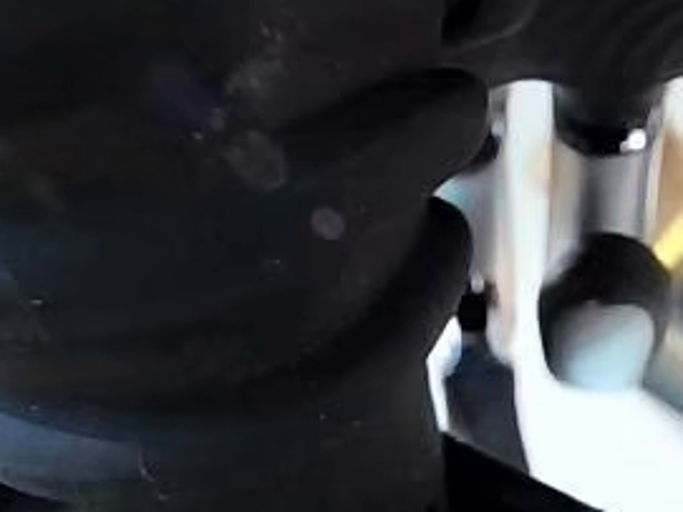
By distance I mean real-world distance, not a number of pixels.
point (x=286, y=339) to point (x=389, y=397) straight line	12mm
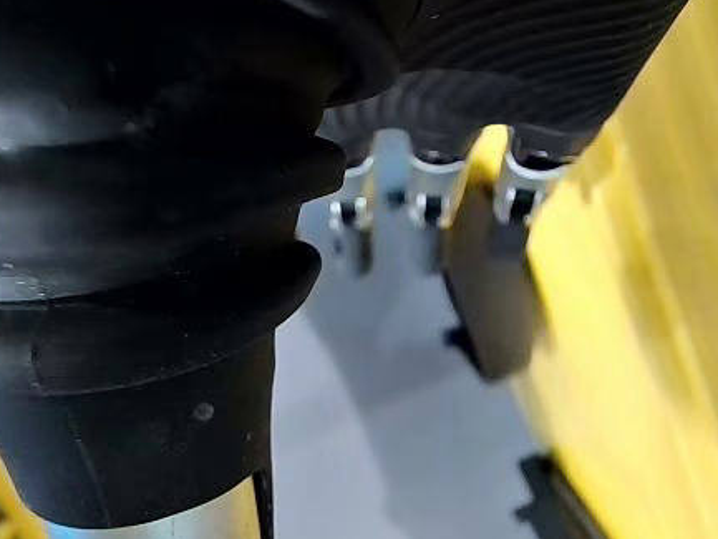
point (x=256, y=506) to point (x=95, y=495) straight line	24mm
